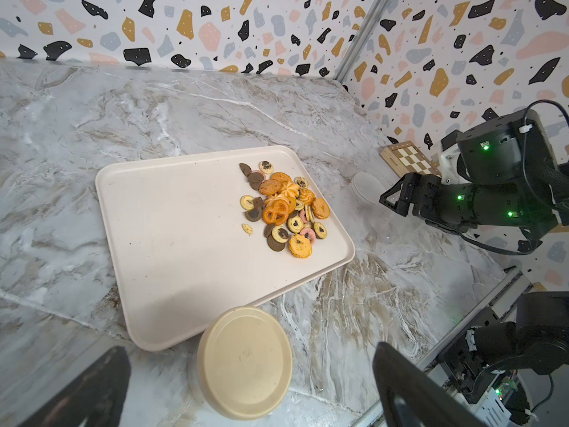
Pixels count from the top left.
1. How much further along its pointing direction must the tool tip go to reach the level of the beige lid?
approximately 3in
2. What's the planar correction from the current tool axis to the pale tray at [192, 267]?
left by 3in; down by 5in
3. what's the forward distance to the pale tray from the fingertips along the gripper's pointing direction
approximately 8in
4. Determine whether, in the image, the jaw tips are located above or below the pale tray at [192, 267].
below
